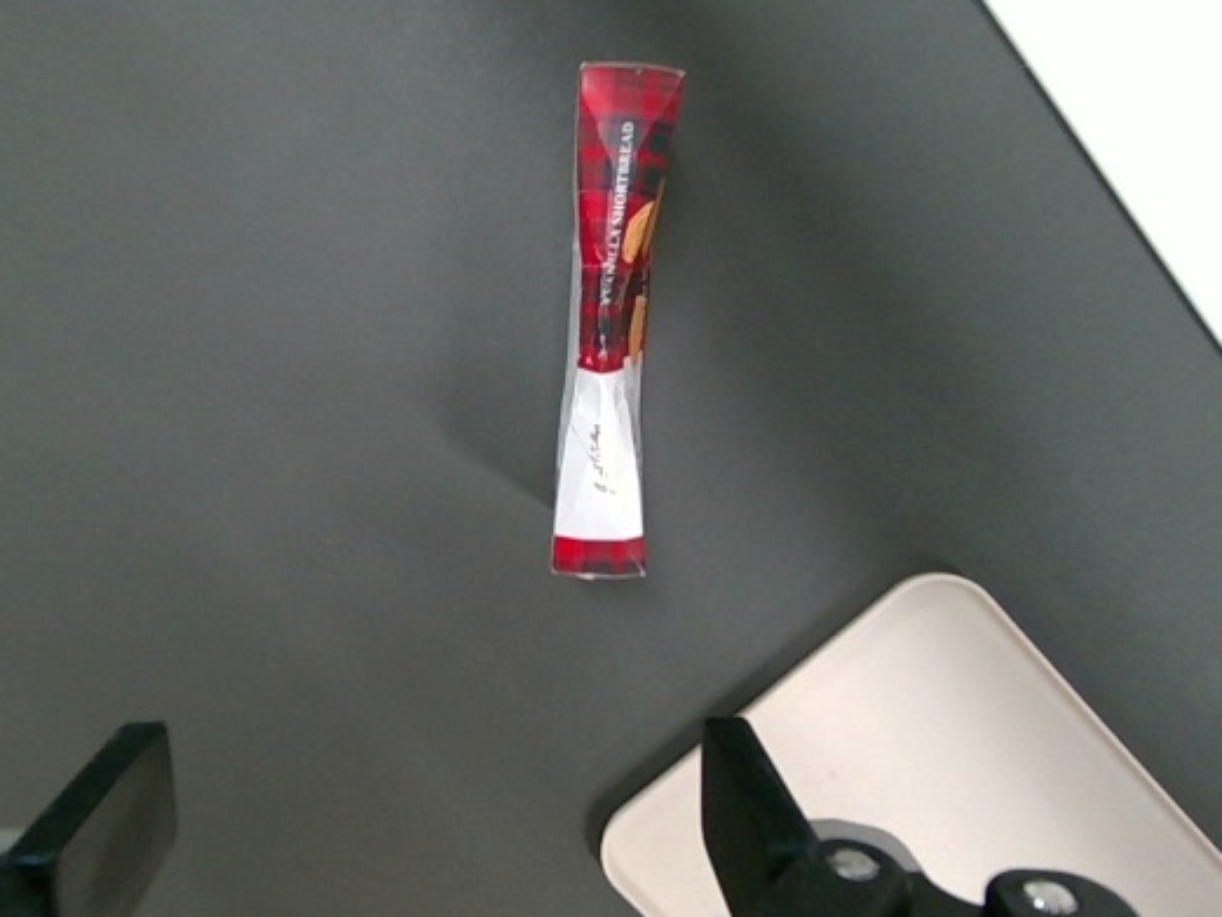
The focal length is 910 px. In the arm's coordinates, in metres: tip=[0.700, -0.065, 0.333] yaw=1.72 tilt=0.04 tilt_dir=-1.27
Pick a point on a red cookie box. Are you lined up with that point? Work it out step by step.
Red cookie box: pixel (613, 320)
Where the gripper would land: (494, 428)
Gap right in the picture: about 0.053 m
Gap up in the picture: about 0.062 m
Picture right, in the arm's axes = (cos(yaw), sin(yaw)) = (cos(1.72), sin(1.72)) = (-0.149, 0.989)
Picture up, in the arm's axes = (-sin(yaw), cos(yaw)) = (-0.989, -0.149)
Move = gap right * picture right + gap up * picture up = 0.053 * (-0.149, 0.989) + 0.062 * (-0.989, -0.149) = (-0.069, 0.043) m
Goal = tip + move = (0.700, -0.065) + (-0.069, 0.043) = (0.631, -0.022) m
Length of the move = sqrt((-0.069)^2 + 0.043^2) = 0.081 m
Lined up (within 0.02 m)? 0.081 >= 0.02, so no
